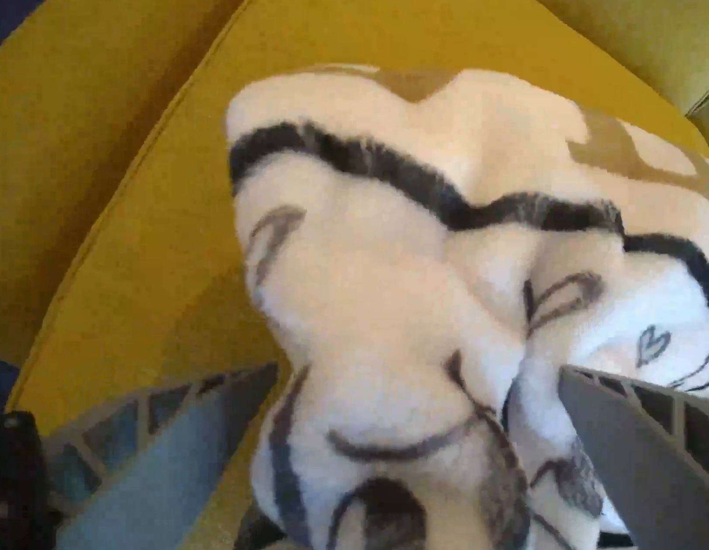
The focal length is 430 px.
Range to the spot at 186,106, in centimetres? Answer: Approximately 27.9 cm.
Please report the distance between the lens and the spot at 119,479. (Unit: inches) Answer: Close to 2.8 in.
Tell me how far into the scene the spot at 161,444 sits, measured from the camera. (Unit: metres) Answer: It's about 0.079 m away.
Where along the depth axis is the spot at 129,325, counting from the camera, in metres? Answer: Looks like 0.230 m.
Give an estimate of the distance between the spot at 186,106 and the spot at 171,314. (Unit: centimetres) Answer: They're about 14.1 cm apart.
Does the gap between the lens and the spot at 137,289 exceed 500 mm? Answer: No.
